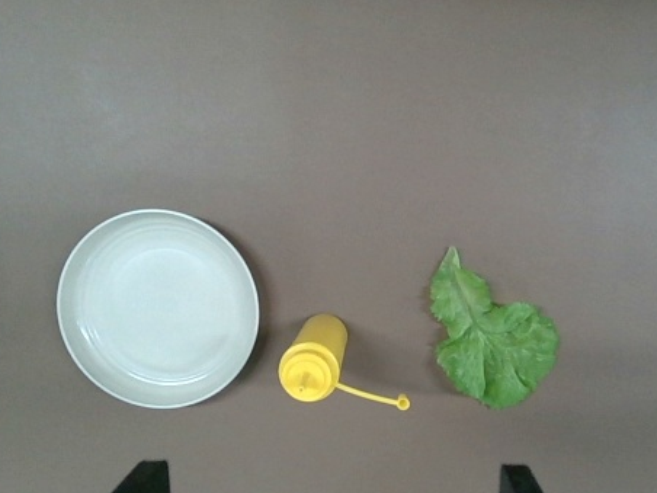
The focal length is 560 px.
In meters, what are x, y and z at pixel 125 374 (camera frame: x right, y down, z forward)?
(-0.206, 0.131, 0.586)

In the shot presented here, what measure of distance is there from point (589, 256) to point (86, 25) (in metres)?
0.546

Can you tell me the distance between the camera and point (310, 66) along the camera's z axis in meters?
0.559

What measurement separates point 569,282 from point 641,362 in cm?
11.6

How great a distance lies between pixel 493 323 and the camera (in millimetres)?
541

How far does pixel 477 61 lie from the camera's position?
0.545 metres

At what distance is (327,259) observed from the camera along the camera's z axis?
1.880 ft

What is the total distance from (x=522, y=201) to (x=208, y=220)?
31.6 cm

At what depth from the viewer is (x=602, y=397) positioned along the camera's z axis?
22.04 inches

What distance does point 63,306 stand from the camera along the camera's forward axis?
57.4 centimetres

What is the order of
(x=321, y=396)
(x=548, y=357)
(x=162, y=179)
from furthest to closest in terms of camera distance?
(x=162, y=179), (x=548, y=357), (x=321, y=396)

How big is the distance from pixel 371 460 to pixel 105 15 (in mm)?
520

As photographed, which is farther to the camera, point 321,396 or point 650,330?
point 650,330

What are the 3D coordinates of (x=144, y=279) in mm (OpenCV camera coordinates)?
(-184, 34, 584)

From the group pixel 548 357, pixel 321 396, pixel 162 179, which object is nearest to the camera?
pixel 321 396

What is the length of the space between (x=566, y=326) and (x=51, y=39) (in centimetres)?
58.6

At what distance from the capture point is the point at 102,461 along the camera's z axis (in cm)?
60.9

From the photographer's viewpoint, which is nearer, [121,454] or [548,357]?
[548,357]

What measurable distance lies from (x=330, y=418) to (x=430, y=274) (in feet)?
0.604

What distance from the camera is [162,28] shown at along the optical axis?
0.568 m

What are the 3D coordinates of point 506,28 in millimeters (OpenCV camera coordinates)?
(173, -211, 540)

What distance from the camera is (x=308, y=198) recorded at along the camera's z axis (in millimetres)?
570
